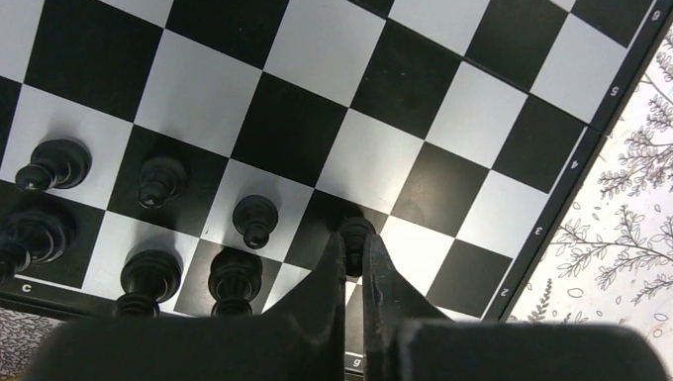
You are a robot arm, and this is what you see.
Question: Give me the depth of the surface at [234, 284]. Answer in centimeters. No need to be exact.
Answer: ~15cm

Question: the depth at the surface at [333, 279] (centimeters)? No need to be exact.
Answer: ~10cm

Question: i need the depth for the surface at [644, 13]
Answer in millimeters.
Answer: ~159mm

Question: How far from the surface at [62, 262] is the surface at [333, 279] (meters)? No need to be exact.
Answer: ~0.11m

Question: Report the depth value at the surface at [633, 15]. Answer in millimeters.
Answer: ~159mm

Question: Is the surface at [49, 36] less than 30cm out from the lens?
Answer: Yes

